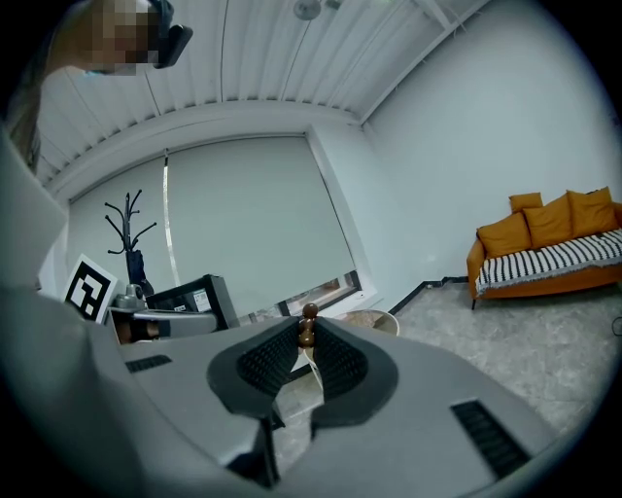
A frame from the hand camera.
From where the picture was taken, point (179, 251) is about 1.06 m away.
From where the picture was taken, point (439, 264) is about 1.59 m away.
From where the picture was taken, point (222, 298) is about 0.73 m away.
